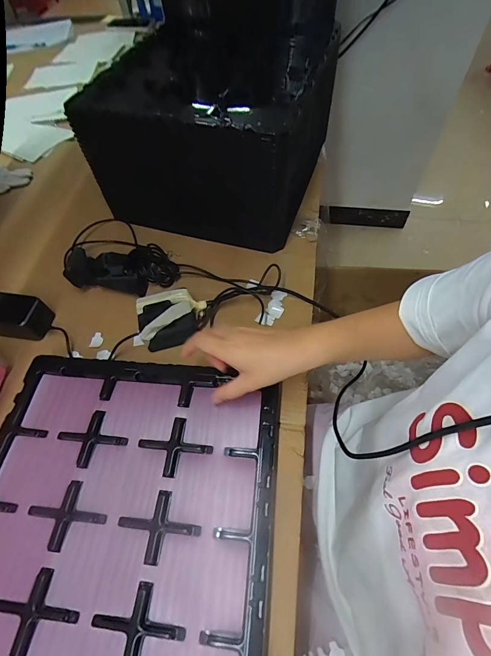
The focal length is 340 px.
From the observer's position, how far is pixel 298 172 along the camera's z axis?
0.531 m

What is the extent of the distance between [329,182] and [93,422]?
121.9 centimetres

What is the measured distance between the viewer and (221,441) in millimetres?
402

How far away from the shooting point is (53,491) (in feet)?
1.253

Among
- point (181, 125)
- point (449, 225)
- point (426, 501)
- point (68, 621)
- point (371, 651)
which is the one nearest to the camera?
point (426, 501)

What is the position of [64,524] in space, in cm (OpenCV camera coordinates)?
(-19.6, 21.3, 36.5)

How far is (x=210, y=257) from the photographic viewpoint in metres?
0.603

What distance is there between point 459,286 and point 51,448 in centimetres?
48.5

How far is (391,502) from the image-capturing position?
30.3 cm

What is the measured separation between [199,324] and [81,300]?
204 millimetres

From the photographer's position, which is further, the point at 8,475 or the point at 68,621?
the point at 8,475

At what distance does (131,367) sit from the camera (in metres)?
0.456

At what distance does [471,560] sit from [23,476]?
1.449 ft

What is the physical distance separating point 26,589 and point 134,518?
0.115m

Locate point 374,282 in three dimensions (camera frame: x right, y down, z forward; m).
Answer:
(0.356, -0.125, 0.925)

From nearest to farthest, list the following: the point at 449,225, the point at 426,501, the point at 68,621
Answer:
1. the point at 426,501
2. the point at 68,621
3. the point at 449,225

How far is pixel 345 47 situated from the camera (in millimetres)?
1004

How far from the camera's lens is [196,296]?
0.561m

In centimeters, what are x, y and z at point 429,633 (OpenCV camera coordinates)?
(13.3, 22.1, 24.3)

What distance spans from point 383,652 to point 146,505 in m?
0.284

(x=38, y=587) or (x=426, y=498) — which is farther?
(x=38, y=587)

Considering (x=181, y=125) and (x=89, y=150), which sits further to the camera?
(x=89, y=150)

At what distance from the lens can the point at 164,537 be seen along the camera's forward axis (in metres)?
0.354
